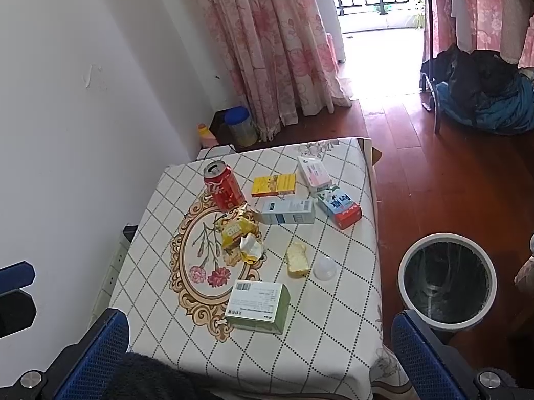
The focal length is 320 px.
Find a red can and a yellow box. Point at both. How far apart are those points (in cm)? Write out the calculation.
Red can: at (220, 182), depth: about 62.6 cm
Yellow box: at (277, 184), depth: about 69.7 cm
Offset across the image: about 11.7 cm
Depth offset = 69.7 - 62.6 = 7.1 cm
Total distance = sqrt(offset across the image^2 + depth offset^2) = sqrt(11.7^2 + 7.1^2) = 13.7 cm
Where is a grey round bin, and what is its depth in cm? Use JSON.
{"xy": [447, 281], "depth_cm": 73.8}
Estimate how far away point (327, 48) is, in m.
1.334
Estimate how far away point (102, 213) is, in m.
0.891
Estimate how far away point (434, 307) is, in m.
0.775
